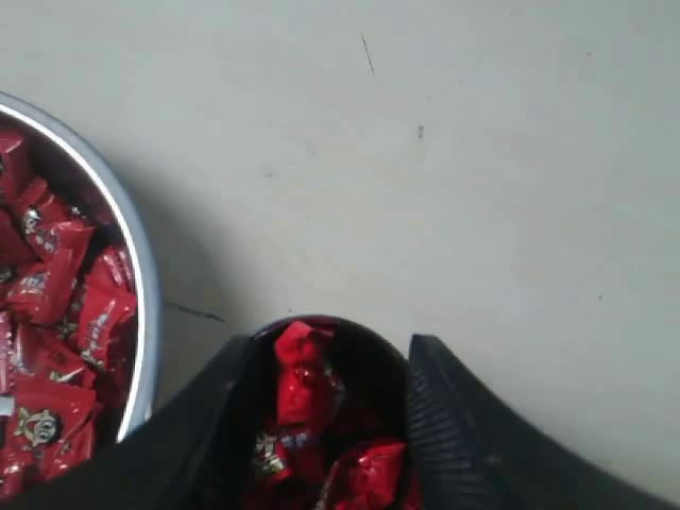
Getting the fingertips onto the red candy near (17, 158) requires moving 13.0 centimetres to the left, 2.4 centimetres up and 11.4 centimetres forward.
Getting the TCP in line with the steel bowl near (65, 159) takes 10.8 centimetres to the left and 2.5 centimetres up.
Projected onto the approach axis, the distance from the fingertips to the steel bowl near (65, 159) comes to 10.9 centimetres.
